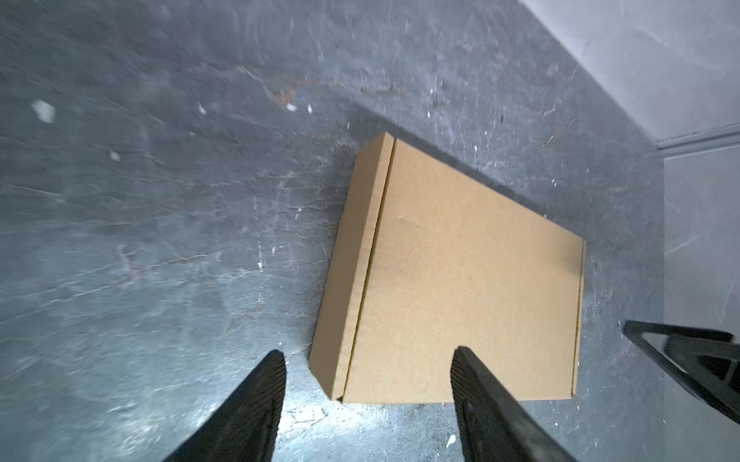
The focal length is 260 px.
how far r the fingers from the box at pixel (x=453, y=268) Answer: 12.0 cm
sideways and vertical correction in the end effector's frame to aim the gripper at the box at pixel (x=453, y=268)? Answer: right: 6.4 cm and down: 3.0 cm
